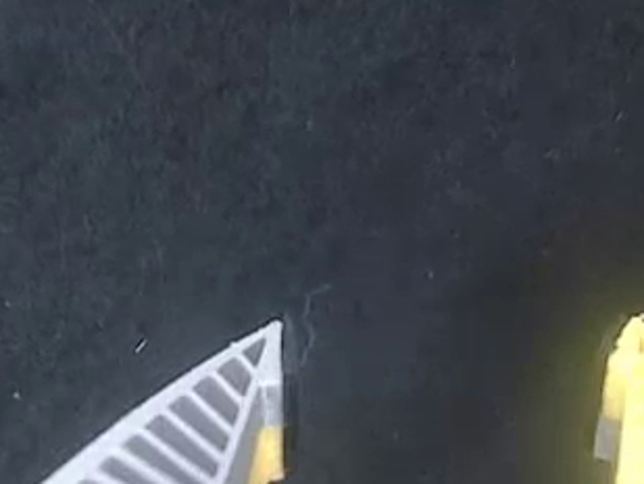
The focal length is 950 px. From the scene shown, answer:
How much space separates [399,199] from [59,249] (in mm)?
69

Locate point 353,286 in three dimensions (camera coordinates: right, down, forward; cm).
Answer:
(0.6, 0.9, 19.5)

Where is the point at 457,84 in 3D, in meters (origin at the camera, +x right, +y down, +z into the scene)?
(0.027, -0.032, 0.190)

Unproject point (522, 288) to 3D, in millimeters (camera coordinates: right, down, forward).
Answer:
(42, 10, 196)

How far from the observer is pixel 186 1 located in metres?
0.188

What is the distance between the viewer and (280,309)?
19.6 centimetres

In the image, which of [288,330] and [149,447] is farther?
[288,330]

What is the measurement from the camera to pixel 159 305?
0.195m

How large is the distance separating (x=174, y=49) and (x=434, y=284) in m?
0.071

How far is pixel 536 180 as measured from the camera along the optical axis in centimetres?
19.3

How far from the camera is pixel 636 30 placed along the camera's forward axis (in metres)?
0.189

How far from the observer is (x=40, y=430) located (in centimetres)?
19.9

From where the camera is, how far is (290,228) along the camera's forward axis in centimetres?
19.4

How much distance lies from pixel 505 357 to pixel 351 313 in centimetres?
3.4

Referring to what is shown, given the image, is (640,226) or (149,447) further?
(640,226)

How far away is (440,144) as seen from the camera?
192 millimetres

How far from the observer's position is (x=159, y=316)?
0.195 meters

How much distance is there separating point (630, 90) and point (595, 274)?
39 millimetres

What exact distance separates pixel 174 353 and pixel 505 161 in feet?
0.257

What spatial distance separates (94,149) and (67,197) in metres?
0.011

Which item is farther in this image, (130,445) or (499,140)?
(499,140)
